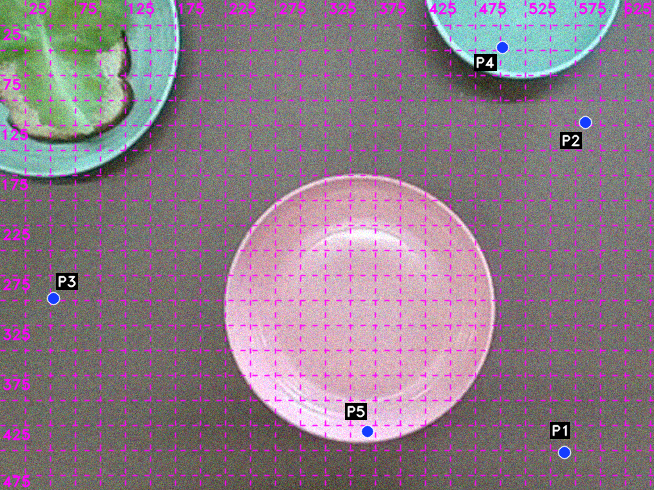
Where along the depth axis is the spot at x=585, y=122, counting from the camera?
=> About 560 mm.
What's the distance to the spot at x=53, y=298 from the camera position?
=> About 594 mm.
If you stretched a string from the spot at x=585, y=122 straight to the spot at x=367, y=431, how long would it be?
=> About 285 mm.
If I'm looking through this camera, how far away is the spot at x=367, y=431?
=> About 550 mm.
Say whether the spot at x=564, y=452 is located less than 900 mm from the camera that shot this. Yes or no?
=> Yes.
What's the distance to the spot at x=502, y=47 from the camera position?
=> About 556 mm.
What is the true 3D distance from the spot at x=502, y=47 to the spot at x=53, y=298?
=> About 391 mm.
